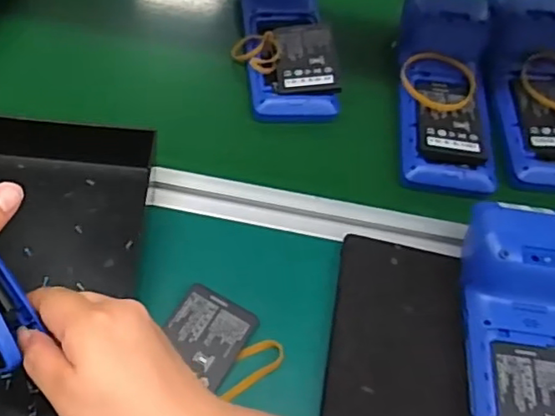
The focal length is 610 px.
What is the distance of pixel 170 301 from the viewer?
466 mm

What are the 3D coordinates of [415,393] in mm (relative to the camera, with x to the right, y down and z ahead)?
(94, 131, 443)

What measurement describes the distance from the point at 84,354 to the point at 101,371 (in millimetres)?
13

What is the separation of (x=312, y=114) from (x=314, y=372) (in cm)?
24.7

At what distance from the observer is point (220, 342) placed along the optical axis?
1.469 feet

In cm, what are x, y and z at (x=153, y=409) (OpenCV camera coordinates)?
(-6.4, 10.3, 30.0)

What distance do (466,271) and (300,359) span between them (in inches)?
5.76

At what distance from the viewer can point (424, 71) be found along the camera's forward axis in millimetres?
619

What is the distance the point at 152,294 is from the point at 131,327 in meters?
0.15

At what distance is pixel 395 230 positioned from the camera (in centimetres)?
53.7

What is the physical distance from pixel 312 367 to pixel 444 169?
21.2cm

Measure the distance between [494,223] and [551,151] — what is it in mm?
176

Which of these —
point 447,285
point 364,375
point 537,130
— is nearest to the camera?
point 364,375

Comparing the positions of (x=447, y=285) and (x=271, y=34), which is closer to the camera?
(x=447, y=285)

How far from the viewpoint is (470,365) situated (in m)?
0.46

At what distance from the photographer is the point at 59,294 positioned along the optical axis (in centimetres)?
33.6

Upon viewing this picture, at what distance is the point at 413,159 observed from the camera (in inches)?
22.21

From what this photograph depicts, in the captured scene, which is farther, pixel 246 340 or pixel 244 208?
pixel 244 208

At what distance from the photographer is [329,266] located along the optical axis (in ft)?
1.65

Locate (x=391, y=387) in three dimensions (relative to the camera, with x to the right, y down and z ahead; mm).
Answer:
(78, 128, 444)

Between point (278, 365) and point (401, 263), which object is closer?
point (278, 365)

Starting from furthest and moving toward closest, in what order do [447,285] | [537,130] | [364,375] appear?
[537,130], [447,285], [364,375]

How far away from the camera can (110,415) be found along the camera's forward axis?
0.30 metres
